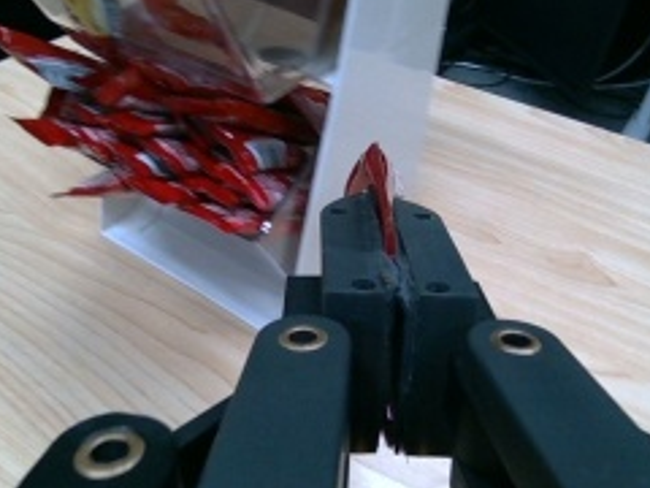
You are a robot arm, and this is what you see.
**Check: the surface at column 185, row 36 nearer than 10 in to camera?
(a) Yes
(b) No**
(a)

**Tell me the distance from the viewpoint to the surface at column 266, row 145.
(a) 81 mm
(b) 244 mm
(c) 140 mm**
(b)

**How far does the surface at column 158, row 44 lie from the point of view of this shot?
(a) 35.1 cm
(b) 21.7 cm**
(b)

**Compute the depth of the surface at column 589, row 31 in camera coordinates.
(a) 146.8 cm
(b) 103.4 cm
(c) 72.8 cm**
(a)

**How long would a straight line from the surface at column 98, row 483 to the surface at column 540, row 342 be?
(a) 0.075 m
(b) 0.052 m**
(b)

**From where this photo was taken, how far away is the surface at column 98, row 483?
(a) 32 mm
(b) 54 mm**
(b)

